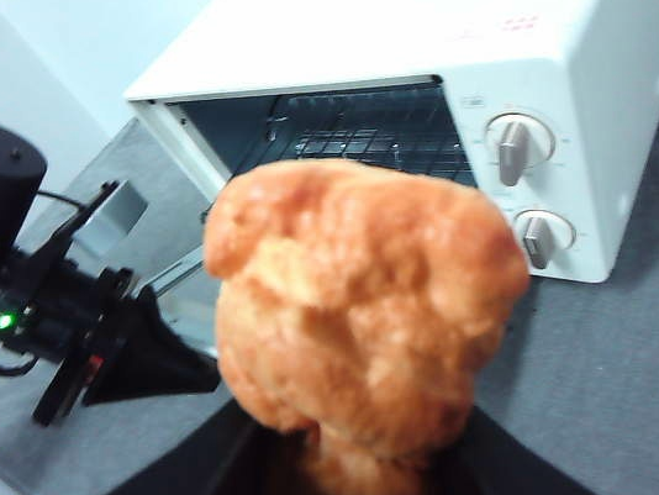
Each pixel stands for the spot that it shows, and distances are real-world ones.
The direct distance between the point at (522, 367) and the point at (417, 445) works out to 33 cm.
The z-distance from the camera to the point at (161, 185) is 79 cm.
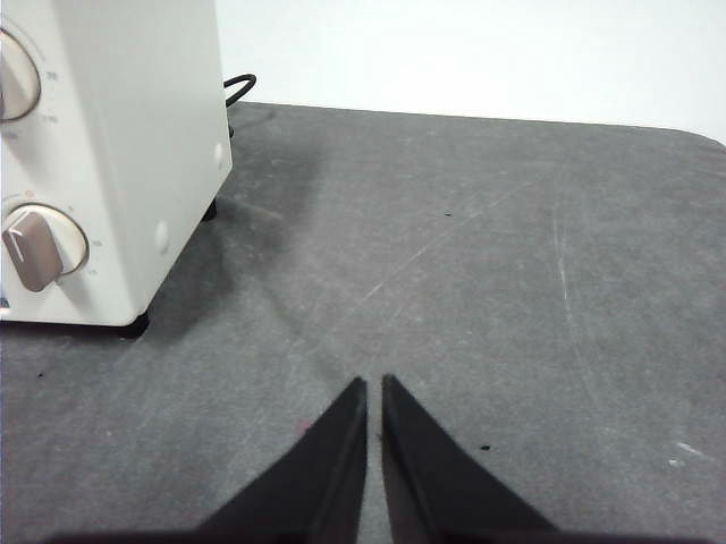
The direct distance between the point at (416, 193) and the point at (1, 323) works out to 33 cm.
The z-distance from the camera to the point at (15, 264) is 22 cm.
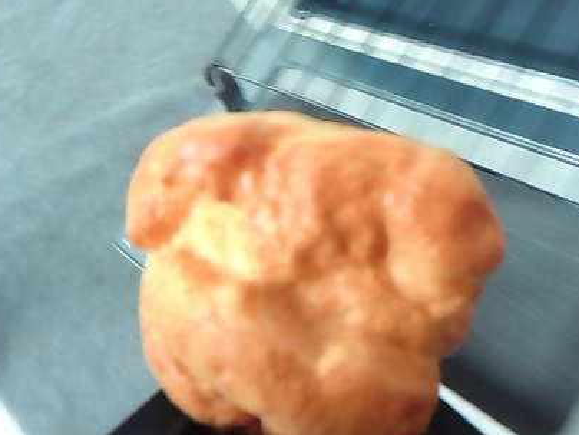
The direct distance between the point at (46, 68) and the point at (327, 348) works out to 60 cm.
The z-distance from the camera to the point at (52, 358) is 44 cm.
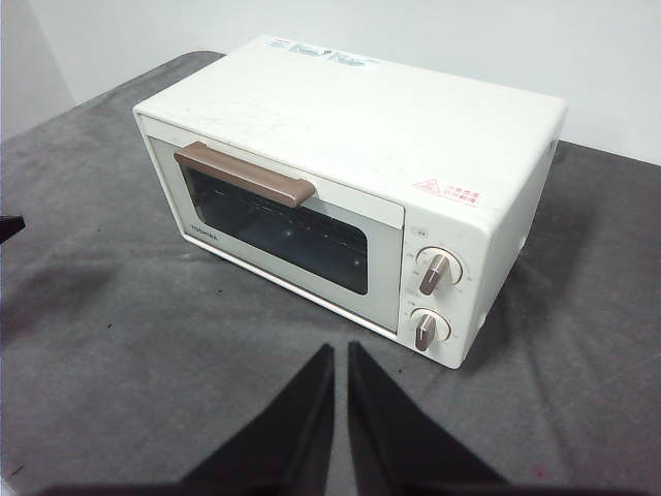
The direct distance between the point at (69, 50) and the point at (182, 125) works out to 110 cm.
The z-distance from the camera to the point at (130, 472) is 41 cm.
